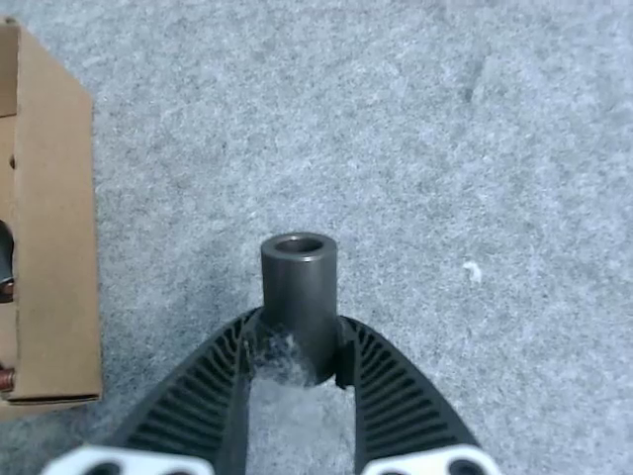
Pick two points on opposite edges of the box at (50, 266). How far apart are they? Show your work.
Physical span ≈ 14.2 cm
Edge pixels: (50, 56), (50, 409)
Span in pixels = 409 - 56 = 353 px
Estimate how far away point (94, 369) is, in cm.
17.9
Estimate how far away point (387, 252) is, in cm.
18.5
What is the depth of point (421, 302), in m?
0.178
